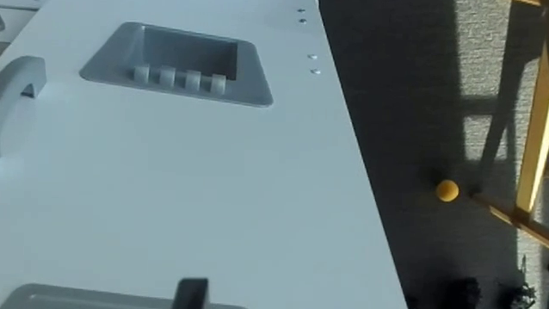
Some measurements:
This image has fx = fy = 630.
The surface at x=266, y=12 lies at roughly 65 centimeters from the camera.
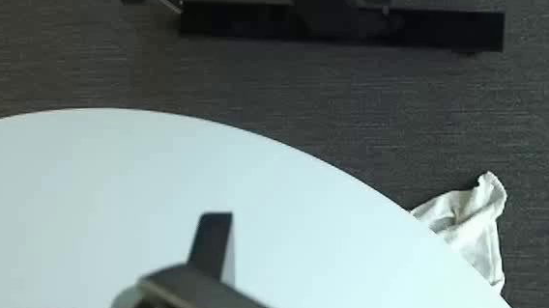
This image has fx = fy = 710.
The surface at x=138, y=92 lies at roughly 157 centimeters from the camera.
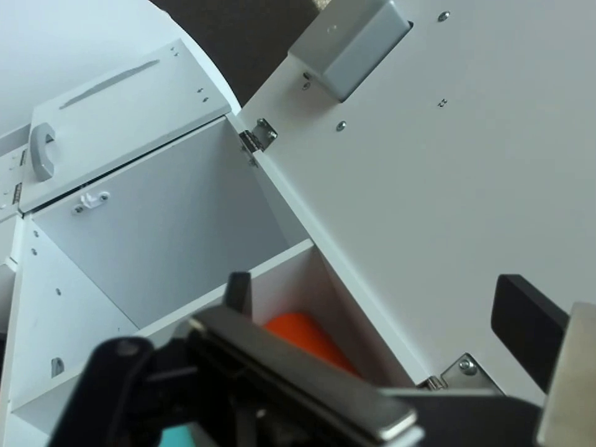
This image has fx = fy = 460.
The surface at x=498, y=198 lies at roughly 26 centimeters from the camera.
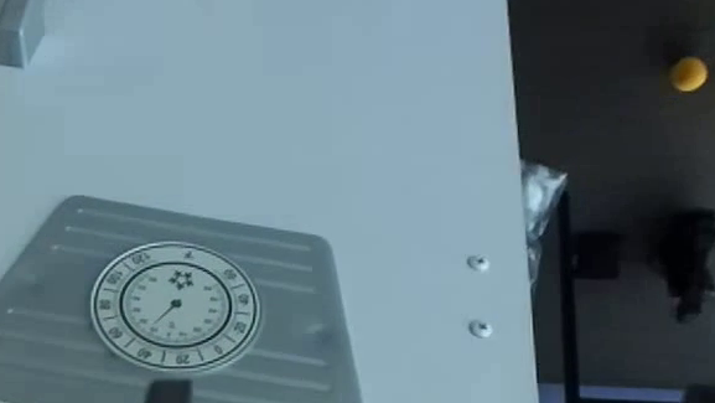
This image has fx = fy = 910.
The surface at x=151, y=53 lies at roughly 40 centimeters from the camera.
